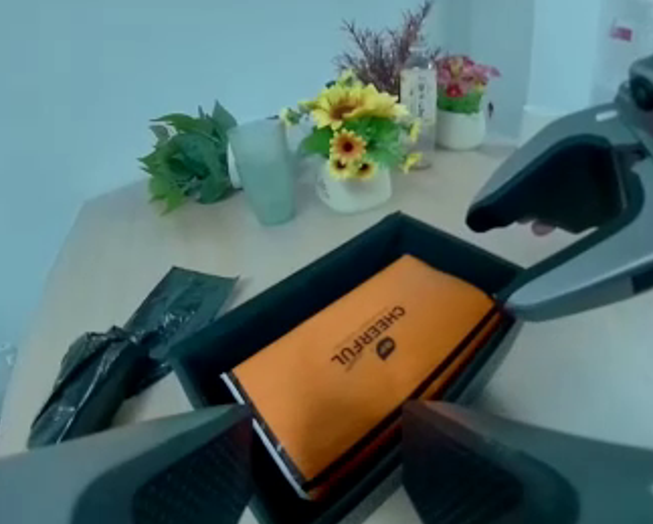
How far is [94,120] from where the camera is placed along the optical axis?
61.5 cm

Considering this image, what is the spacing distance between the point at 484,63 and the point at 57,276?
1.380 m

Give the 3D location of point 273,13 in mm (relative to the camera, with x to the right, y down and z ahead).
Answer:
(-139, -655, 664)

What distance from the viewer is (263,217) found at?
1.416 ft

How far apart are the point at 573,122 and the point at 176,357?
269 mm

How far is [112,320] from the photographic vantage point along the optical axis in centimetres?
31.8

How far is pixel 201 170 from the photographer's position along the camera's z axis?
1.692ft

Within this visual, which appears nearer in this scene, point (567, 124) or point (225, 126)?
point (567, 124)

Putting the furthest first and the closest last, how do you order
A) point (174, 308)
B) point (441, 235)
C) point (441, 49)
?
point (441, 49) → point (174, 308) → point (441, 235)

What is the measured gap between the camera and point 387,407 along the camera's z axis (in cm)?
14.1

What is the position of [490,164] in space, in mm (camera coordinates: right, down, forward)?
(323, -192, 543)

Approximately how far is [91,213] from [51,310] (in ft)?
1.121

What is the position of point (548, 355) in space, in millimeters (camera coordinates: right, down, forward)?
(195, 82, 226)

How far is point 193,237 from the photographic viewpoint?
0.444 meters

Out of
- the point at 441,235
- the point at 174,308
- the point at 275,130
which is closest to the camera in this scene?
the point at 441,235

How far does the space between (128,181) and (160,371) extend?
68.3 cm

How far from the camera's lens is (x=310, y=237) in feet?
1.338

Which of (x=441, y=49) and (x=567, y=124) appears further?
(x=441, y=49)

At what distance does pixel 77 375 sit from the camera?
19.4cm

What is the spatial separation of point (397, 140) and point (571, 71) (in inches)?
43.74

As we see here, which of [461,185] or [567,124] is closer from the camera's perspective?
[567,124]

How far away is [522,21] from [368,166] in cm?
96.2

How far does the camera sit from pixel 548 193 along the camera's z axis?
15.9cm
